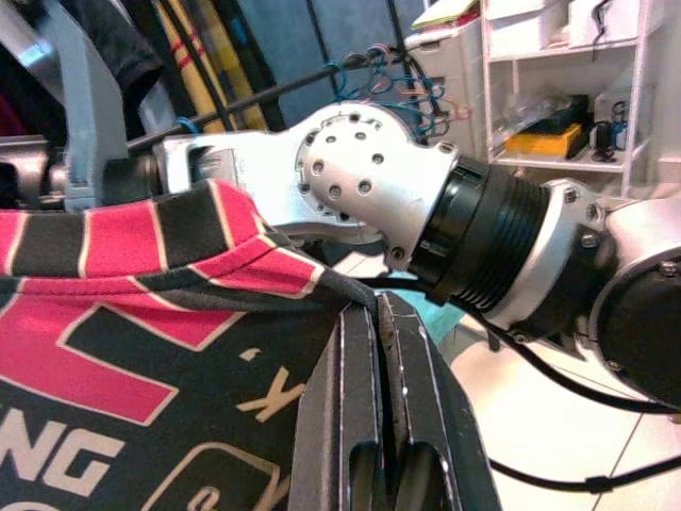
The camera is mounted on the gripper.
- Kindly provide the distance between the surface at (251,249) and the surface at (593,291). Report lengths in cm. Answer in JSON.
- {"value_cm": 13.5}
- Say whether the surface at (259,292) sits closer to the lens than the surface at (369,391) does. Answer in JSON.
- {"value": false}
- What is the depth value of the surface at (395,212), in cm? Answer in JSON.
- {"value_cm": 18.3}
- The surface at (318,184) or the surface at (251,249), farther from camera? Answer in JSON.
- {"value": "surface at (318,184)"}
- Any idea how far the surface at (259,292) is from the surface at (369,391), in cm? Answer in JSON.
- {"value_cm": 4.5}
